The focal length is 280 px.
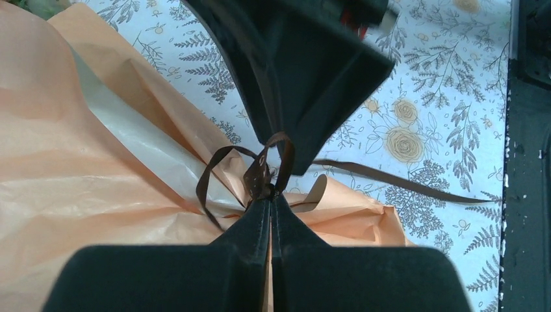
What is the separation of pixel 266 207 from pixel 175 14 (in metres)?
0.295

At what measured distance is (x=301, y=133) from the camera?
5.80 inches

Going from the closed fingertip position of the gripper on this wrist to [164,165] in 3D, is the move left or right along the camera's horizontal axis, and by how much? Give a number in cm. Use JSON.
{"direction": "left", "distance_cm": 7.3}

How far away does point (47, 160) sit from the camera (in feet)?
0.527

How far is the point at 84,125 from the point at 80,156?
0.019 m

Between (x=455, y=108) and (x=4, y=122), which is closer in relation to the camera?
(x=4, y=122)

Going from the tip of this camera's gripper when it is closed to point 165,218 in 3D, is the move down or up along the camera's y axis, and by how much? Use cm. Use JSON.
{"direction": "down", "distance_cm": 2.1}

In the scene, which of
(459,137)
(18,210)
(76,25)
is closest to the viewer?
(18,210)

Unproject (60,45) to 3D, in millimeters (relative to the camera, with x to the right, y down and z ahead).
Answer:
(-133, -69, 169)

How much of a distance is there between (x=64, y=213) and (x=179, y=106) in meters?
0.096

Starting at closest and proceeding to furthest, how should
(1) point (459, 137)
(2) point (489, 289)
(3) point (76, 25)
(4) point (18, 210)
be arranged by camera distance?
(4) point (18, 210) → (2) point (489, 289) → (3) point (76, 25) → (1) point (459, 137)

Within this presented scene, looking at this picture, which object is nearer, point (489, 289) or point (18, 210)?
point (18, 210)

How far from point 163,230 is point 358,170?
0.589 ft

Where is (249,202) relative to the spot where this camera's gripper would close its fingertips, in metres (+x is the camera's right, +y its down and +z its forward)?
(-0.017, 0.011, 0.042)

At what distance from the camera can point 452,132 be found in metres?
0.299

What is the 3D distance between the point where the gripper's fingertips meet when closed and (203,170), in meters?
0.070

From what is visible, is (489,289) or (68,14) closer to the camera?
(489,289)

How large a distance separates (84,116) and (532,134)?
0.429 meters

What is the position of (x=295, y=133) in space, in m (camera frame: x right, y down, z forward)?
(0.010, -0.013, 0.146)

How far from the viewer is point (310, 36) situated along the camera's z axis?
0.374 feet

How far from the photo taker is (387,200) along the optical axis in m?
0.261

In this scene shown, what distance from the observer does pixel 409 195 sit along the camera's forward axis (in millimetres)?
265

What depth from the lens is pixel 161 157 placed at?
0.608 feet

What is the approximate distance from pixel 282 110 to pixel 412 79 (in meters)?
0.249

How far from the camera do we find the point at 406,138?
0.289 metres

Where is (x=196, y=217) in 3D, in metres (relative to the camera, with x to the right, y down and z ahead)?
(-0.055, 0.040, 0.190)

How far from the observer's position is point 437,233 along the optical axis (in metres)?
0.254
